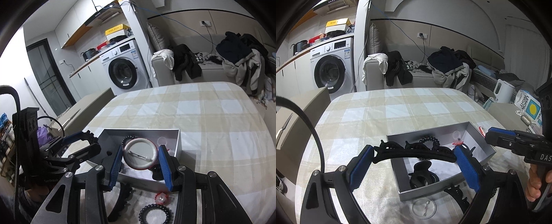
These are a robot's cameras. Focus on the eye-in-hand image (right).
Query: Please compute the straight-line distance between the silver box near (x=419, y=194) and the kettle near (x=504, y=93). (Unit: inches) Just the number.
Result: 39.2
Query: Please compute the straight-line distance between the long black hair clip near (x=414, y=153) and pixel (x=393, y=180). (Unit: inches) Just the number.
Result: 3.9
Query: Please compute the straight-line distance between pixel (x=356, y=161) and pixel (x=443, y=44). (Unit: inches) Just the number.
Result: 83.3
Query: Please compute the straight-line distance between pixel (x=423, y=185) and pixel (x=405, y=181). (Unit: inches) Just the number.
Result: 1.8
